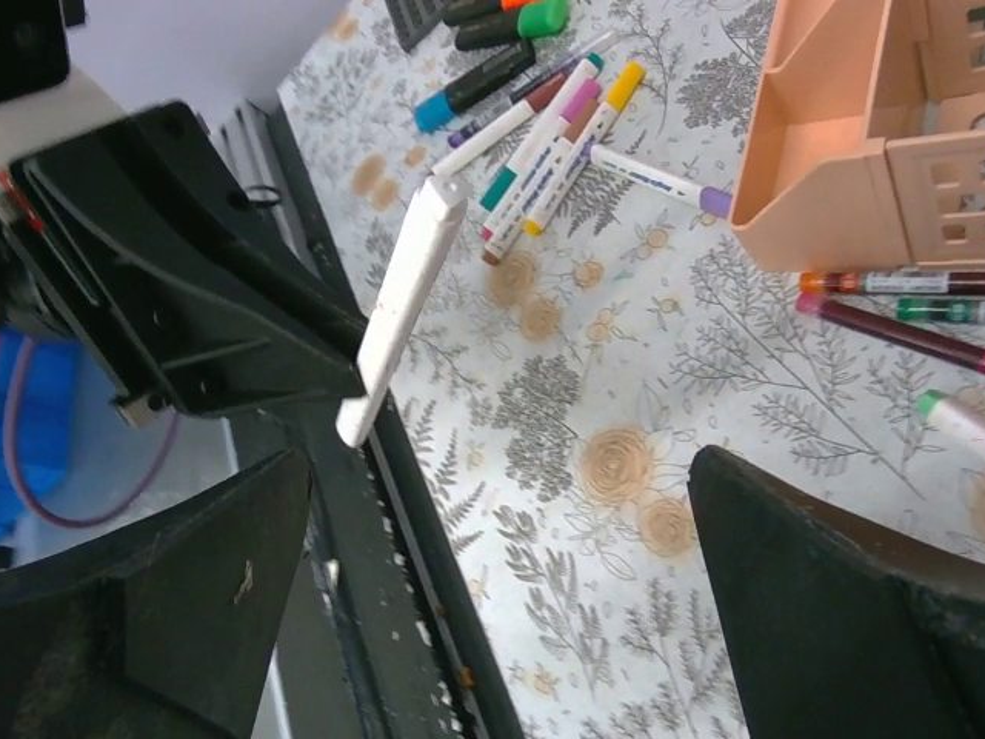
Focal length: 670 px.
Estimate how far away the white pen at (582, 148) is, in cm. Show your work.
True size ≈ 12.4 cm
Edges: (527, 232), (639, 64)
Size in pixels = √((639 − 527)² + (232 − 64)²) = 202 px
Depth = focal length × true size / size in pixels = 670 × 12.4 / 202 = 41.1 cm
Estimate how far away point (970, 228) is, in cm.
24.3
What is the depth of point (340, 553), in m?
0.431
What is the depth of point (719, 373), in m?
0.320
